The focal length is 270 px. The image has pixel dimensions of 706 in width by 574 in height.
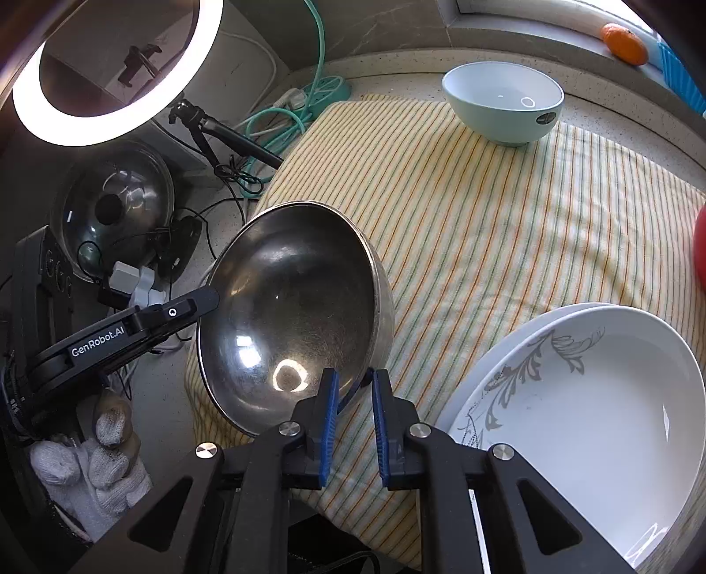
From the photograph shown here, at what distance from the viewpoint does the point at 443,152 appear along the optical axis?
0.213 meters

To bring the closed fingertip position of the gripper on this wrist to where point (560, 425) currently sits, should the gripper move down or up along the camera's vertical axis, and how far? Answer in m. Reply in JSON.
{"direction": "down", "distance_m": 0.032}

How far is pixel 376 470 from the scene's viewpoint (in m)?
0.167

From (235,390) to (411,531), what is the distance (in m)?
0.161

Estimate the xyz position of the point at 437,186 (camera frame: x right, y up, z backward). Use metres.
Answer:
(0.069, 0.100, -0.204)

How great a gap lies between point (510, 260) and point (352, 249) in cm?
11.0

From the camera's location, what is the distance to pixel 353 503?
0.164 m

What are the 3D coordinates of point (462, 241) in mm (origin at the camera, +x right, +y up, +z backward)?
(78, 47, -183)

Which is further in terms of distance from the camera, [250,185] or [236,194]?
[236,194]

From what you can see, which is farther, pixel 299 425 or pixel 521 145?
pixel 521 145

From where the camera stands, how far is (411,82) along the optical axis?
0.316 meters

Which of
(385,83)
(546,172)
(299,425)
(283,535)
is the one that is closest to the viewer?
(283,535)

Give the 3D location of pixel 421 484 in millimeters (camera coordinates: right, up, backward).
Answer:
(18, -48, -62)

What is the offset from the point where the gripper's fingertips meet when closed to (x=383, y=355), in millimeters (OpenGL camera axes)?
(14, 11, -11)

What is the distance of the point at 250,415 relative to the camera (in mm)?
157

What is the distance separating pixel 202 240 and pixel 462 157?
15.87 inches

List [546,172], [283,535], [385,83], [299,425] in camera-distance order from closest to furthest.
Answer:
[283,535] < [299,425] < [546,172] < [385,83]

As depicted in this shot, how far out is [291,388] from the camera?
17.3cm

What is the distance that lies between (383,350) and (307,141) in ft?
0.943

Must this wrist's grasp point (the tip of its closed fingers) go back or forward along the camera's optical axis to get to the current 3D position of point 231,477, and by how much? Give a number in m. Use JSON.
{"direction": "back", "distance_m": 0.068}

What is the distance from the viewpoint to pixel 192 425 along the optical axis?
299mm

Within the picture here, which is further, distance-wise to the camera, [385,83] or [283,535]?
[385,83]

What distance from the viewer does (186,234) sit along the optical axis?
1.336ft

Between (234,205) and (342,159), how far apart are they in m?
0.219

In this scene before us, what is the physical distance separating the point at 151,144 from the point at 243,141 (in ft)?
0.947

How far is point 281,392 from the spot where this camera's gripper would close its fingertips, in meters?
0.069

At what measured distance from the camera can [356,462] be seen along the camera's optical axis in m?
0.175
